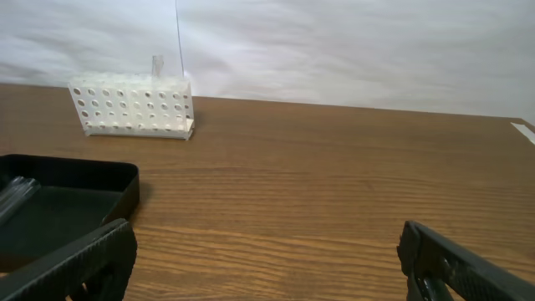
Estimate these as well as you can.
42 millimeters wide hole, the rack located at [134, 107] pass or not no
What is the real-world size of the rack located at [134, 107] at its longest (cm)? 19.2 centimeters
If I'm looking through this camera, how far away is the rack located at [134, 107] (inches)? 17.6 inches
